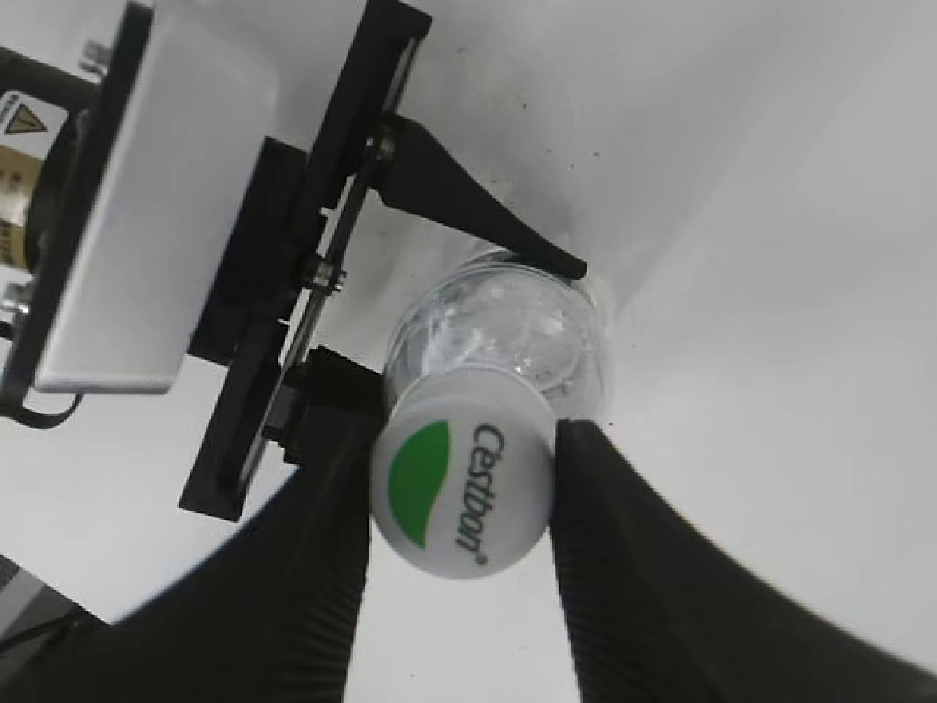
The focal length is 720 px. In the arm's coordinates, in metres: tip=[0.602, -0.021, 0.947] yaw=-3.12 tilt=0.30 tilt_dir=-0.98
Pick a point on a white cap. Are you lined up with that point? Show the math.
White cap: at (461, 491)
Where the gripper would land: (465, 475)
Error right in the image ≈ 0.001 m
Error up in the image ≈ 0.001 m
Image right, in the arm's axes = (cos(yaw), sin(yaw)) = (cos(-3.12), sin(-3.12)) = (-1.000, -0.022)
Image up, in the arm's axes = (-sin(yaw), cos(yaw)) = (0.022, -1.000)
Move = error right × image right + error up × image up = 0.001 × (-1.000, -0.022) + 0.001 × (0.022, -1.000) = (-0.001, -0.001) m
New position = tip + move = (0.602, -0.021) + (-0.001, -0.001) = (0.601, -0.022) m
Length of the move = √((-0.001)² + (-0.001)²) = 0.001 m
Lined up (within 0.02 m)? 0.001 < 0.02, so yes
